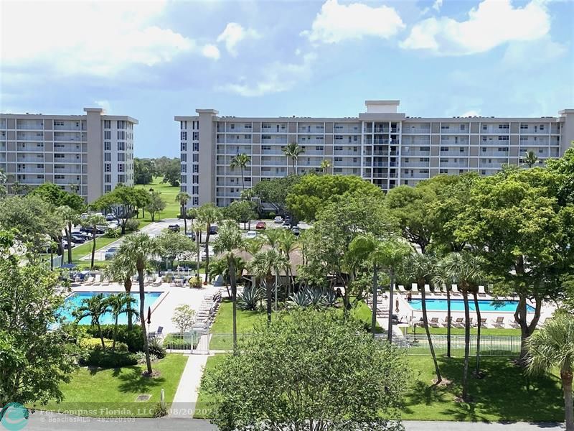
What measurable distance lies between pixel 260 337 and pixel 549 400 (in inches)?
637

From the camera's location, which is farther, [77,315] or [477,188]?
[477,188]

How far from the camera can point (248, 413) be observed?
1712cm

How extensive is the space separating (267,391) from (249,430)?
1.46 m

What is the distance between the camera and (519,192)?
28750mm

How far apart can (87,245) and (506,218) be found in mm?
57751

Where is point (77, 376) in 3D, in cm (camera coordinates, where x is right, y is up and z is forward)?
(-1065, -817, 2880)

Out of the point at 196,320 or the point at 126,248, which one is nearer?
the point at 126,248

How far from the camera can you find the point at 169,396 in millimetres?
27062

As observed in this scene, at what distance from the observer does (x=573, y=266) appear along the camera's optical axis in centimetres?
2723

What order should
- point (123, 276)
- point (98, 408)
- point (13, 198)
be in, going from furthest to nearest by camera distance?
point (13, 198), point (123, 276), point (98, 408)

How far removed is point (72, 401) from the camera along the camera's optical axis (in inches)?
1033

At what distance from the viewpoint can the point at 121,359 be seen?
99.9ft

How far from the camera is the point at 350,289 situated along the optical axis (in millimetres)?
36719

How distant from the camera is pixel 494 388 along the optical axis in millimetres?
28312

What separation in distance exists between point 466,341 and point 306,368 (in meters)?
12.4

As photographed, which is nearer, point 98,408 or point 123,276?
point 98,408

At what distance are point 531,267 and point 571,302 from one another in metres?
3.76

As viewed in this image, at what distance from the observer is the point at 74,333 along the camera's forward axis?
60.6ft

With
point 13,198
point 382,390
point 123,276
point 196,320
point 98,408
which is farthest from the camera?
point 13,198

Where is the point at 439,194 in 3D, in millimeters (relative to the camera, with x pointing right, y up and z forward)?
(13451, 1867, 50062)

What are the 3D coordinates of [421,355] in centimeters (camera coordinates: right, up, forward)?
(756, -785, 3191)

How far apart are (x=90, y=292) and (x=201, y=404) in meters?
26.6
